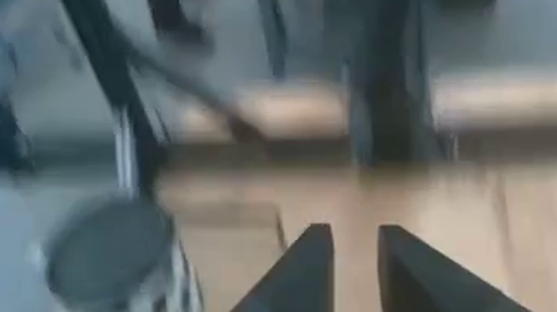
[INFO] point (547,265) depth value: 0.59 m
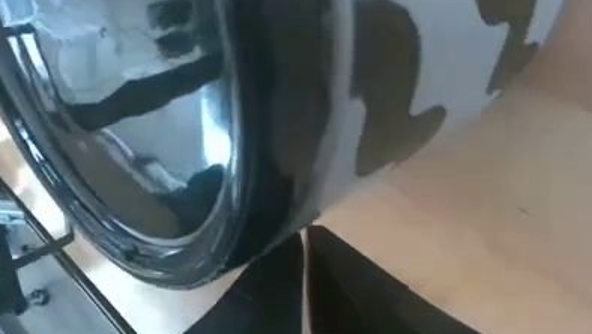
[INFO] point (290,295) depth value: 0.07 m
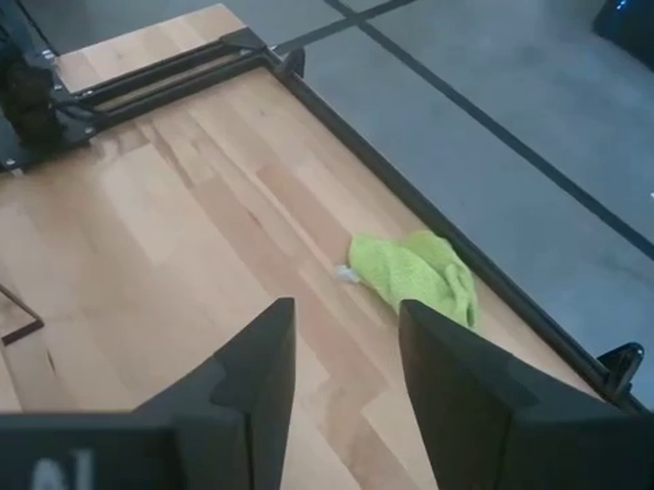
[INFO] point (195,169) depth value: 0.63 m
